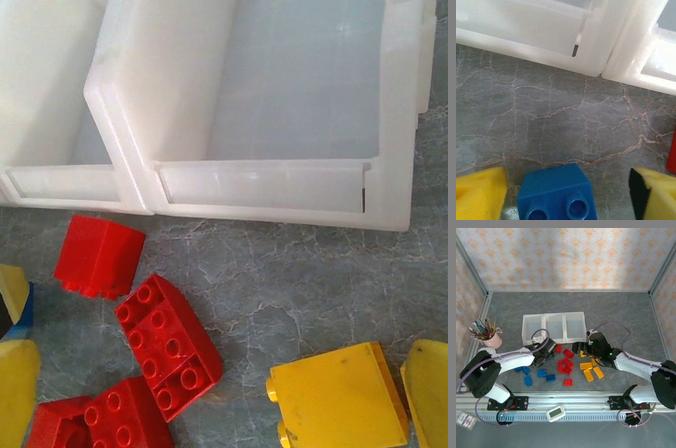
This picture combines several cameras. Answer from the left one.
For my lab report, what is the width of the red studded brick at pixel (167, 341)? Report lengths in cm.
3.6
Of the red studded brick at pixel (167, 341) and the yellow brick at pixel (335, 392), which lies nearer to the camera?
yellow brick
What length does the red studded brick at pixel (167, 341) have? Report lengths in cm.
5.9
